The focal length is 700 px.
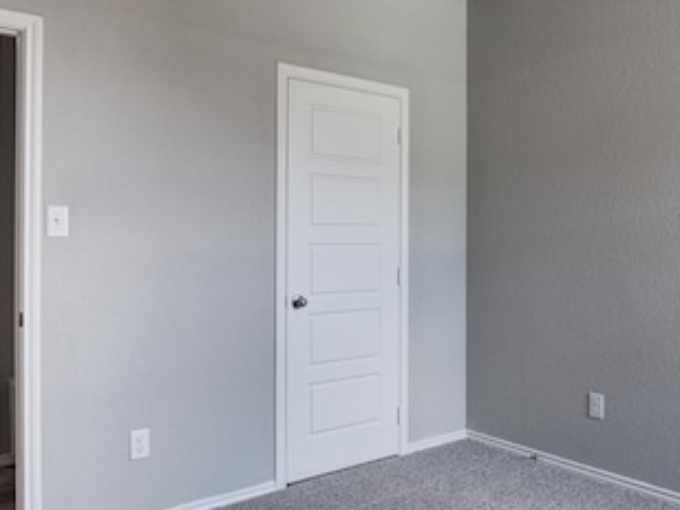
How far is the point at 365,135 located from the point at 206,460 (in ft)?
5.94

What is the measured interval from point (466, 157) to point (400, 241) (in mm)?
729

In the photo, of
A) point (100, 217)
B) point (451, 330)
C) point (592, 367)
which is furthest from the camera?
point (451, 330)

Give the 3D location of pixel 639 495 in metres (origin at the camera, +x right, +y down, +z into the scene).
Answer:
(1.42, 1.14, 3.22)

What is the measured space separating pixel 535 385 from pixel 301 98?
78.7 inches

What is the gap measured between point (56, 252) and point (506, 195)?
236 cm

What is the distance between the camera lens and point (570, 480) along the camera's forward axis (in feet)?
11.4

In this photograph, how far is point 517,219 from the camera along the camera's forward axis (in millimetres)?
3863

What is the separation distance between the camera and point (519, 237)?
3.86 m

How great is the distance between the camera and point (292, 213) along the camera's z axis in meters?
3.49

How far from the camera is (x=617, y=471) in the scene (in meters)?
3.36

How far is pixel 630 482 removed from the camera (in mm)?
3300

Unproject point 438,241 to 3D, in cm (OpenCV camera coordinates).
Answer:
(59, -8, 410)

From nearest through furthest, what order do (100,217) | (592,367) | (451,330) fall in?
(100,217) → (592,367) → (451,330)

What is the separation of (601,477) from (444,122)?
7.03 ft

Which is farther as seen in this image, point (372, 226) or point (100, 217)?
point (372, 226)

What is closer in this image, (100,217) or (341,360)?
(100,217)

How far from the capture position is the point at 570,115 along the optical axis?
11.6 ft

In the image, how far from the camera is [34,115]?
110 inches

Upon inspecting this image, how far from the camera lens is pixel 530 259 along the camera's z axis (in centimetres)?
379

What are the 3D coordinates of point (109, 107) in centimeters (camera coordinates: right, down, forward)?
(-94, -62, 296)

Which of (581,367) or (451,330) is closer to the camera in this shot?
(581,367)

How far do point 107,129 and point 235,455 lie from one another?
62.2 inches
